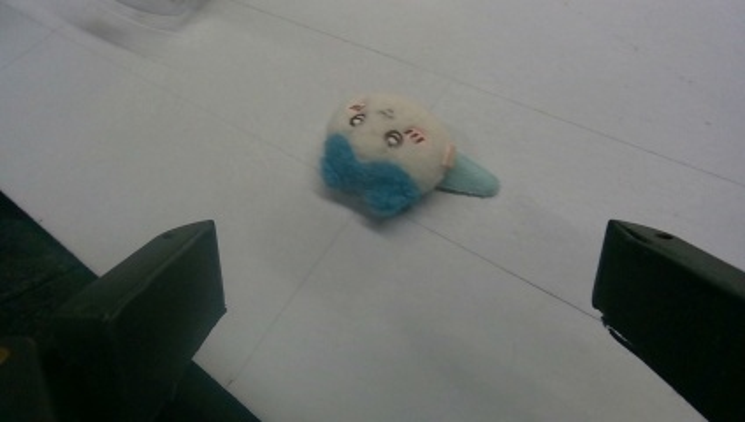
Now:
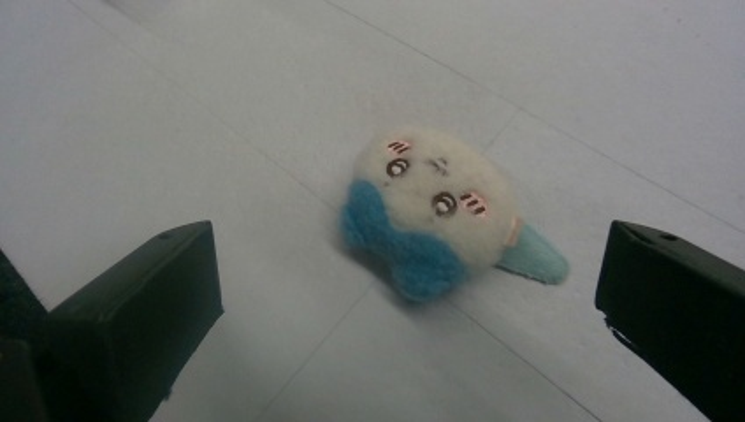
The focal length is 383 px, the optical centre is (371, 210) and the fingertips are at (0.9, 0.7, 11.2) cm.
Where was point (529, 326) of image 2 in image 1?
[474, 228]
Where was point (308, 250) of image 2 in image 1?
[298, 200]
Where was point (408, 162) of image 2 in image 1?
[365, 115]
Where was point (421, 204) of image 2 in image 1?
[377, 140]
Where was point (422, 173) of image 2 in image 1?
[375, 119]
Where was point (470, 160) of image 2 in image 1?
[409, 107]
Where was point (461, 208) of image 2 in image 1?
[406, 140]
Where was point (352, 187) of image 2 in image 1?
[326, 142]
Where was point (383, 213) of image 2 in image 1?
[350, 152]
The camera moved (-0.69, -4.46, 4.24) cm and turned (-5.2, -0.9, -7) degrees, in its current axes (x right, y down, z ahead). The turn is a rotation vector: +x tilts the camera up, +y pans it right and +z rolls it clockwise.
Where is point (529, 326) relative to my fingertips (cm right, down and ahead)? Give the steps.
Match in image 1: (474, 228)
Lens distortion: small
With the camera's turn undone = (474, 228) rotated by (5.2, 0.9, 7) degrees = (479, 206)
Parallax in y = 206 - 326 = -120 px
Pixels from centre = 206 - 210 = -4 px
Depth = (focal length × move down - pixels from centre × move ahead) / parallax = (383 × (-4.46) - (-4) × 4.24) / (-120) = (-1708.18 - (-16.96)) / (-120) = -1691.22 / (-120) = 14.1 cm
Right of the camera = (x - centre x) × depth / focal length = (529 - 371) × 14.1 / 383 = 5.8 cm
Down from the camera = (y - centre y) × depth / focal length = (326 - 210) × 14.1 / 383 = 4.3 cm
From the fingertips = (right, down, depth) - fingertips = (5.8, 4.3, 14.1) - (0.9, 0.7, 11.2) = (4.9, 3.6, 2.9) cm
If I closed now, would that point be between the fingertips? no
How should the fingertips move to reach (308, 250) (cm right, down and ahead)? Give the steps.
Match in image 1: (298, 200)
Lens distortion: small
With the camera's turn undone = (298, 200) rotated by (5.2, 0.9, 7) degrees = (308, 157)
Parallax in y = 157 - 250 = -93 px
Pixels from centre = 157 - 210 = -53 px
Depth = (focal length × move down - pixels from centre × move ahead) / parallax = (383 × (-4.46) - (-53) × 4.24) / (-93) = (-1708.18 - (-224.72)) / (-93) = -1483.46 / (-93) = 16.0 cm
Right of the camera = (x - centre x) × depth / focal length = (308 - 371) × 16.0 / 383 = -2.6 cm
Down from the camera = (y - centre y) × depth / focal length = (250 - 210) × 16.0 / 383 = 1.7 cm
From the fingertips = (right, down, depth) - fingertips = (-2.6, 1.7, 16.0) - (0.9, 0.7, 11.2) = (-3.5, 1.0, 4.8) cm
If I closed now, would that point be between the fingertips? no
